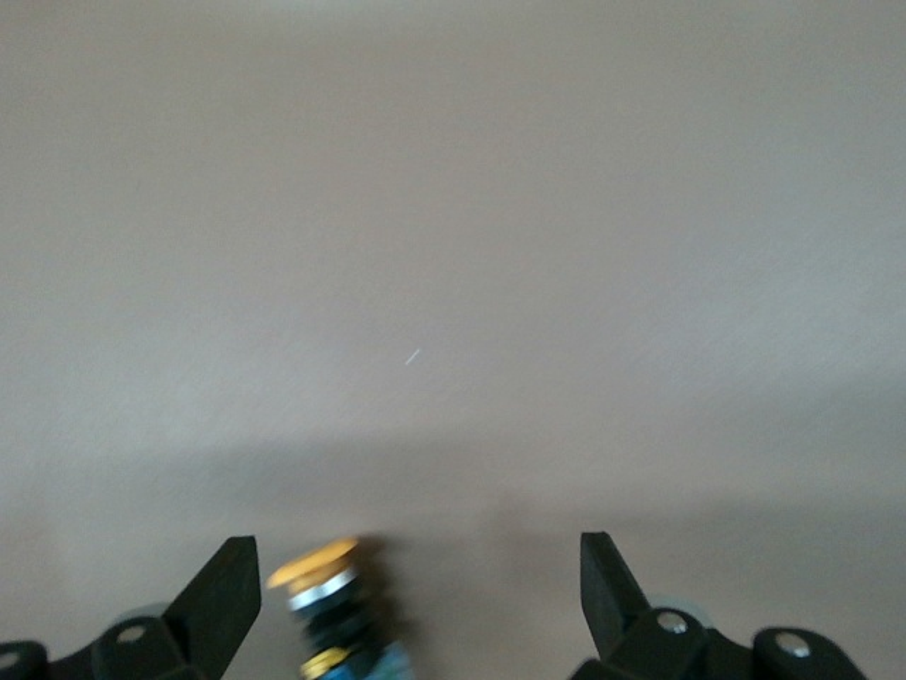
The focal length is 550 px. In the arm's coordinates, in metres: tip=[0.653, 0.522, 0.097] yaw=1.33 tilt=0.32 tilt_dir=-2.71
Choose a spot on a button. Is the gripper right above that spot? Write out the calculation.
Button: at (331, 601)
Where the gripper would land: (471, 495)
Gap right in the picture ~ -0.058 m
Gap up in the picture ~ -0.042 m
Picture right, in the arm's axes = (cos(yaw), sin(yaw)) = (cos(1.33), sin(1.33)) = (0.238, 0.971)
Picture up, in the arm's axes = (-sin(yaw), cos(yaw)) = (-0.971, 0.238)
Move = gap right * picture right + gap up * picture up = -0.058 * (0.238, 0.971) + (-0.042) * (-0.971, 0.238) = (0.027, -0.066) m
Target = tip + move = (0.653, 0.522) + (0.027, -0.066) = (0.680, 0.456) m
Distance to move = sqrt(0.027**2 + (-0.066)**2) = 0.071 m
Lined up (within 0.02 m)? 0.071 >= 0.02, so no
